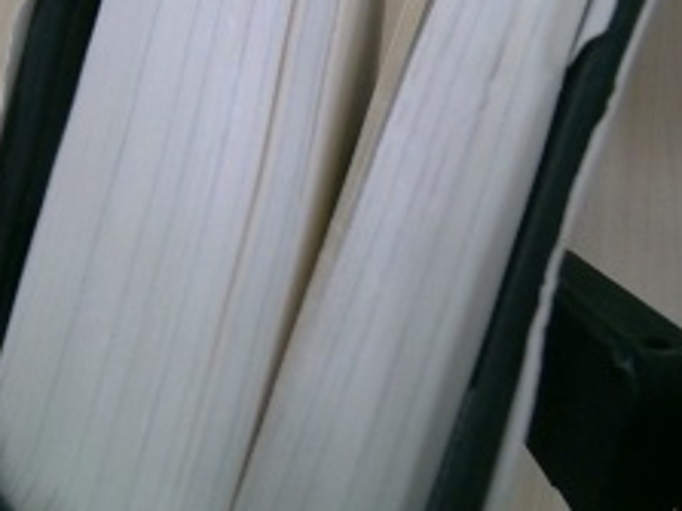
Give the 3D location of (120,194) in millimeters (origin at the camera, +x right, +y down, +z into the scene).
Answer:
(-23, -6, 67)

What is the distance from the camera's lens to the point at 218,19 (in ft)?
0.21

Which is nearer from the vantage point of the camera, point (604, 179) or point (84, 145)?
point (84, 145)

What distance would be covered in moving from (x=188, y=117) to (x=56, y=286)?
0.02m

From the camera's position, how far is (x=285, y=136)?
0.219 ft

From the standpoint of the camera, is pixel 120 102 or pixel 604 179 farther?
pixel 604 179

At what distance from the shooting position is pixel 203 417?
6.8cm

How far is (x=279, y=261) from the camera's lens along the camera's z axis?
0.07m

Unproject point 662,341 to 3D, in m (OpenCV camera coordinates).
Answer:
(0.033, 0.009, 0.076)

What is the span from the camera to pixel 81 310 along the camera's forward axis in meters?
0.07

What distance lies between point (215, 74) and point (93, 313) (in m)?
0.03

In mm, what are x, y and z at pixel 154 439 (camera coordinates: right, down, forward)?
(-19, 19, 67)

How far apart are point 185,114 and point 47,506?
44mm

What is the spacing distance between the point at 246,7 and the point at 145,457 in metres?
0.05

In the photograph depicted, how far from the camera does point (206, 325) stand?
6.7 cm

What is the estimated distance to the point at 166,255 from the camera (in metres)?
0.07

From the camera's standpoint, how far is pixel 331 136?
6.8 centimetres

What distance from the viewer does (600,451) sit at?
0.08 m
